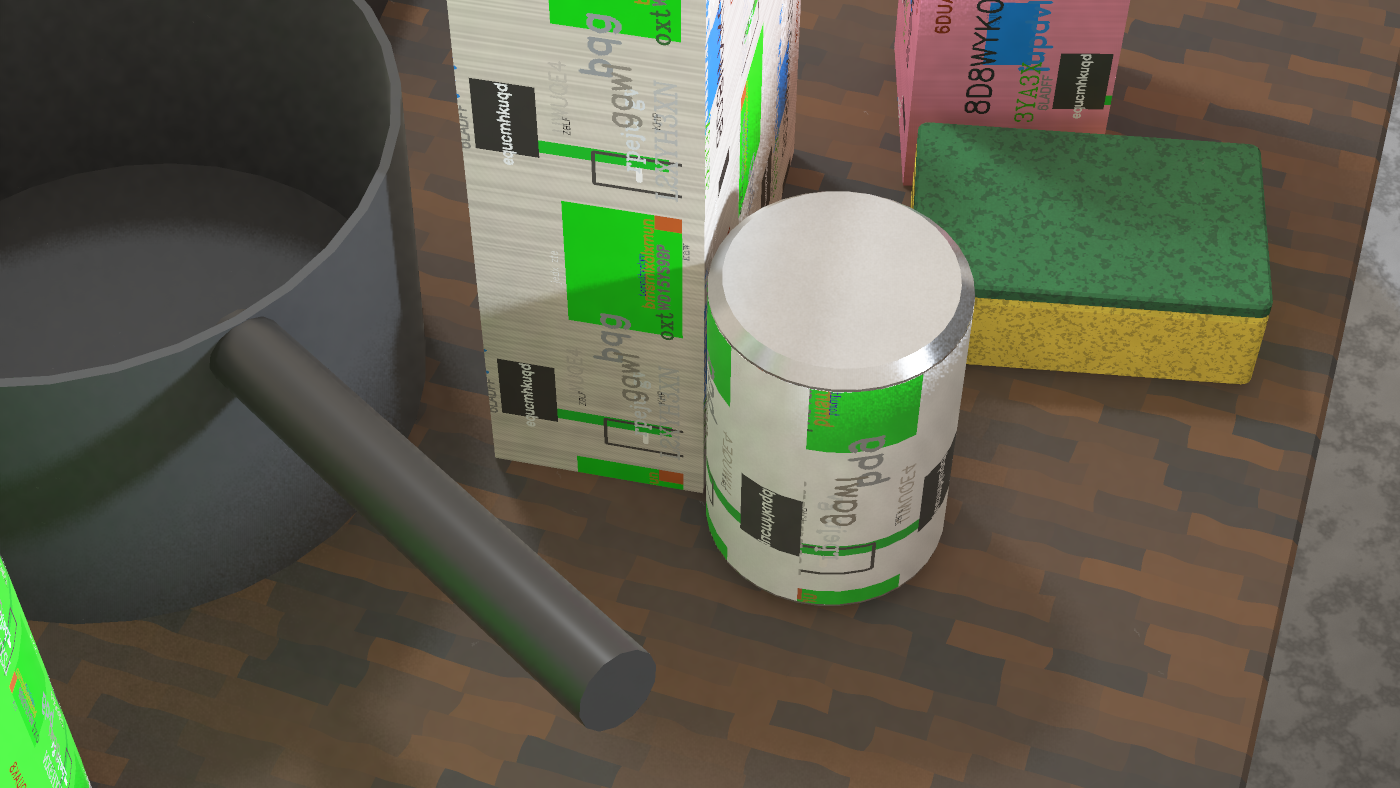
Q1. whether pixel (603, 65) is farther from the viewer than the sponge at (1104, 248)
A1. No

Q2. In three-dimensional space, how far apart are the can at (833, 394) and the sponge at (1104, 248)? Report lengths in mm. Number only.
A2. 161

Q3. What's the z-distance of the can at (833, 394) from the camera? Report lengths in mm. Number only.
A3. 625

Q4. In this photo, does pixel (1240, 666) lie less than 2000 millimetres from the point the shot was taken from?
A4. Yes

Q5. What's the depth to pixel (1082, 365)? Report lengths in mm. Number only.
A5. 761

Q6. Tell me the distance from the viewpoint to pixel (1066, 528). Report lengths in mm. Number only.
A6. 726

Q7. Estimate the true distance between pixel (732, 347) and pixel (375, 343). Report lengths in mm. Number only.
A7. 120

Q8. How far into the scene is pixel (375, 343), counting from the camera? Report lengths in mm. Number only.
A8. 692

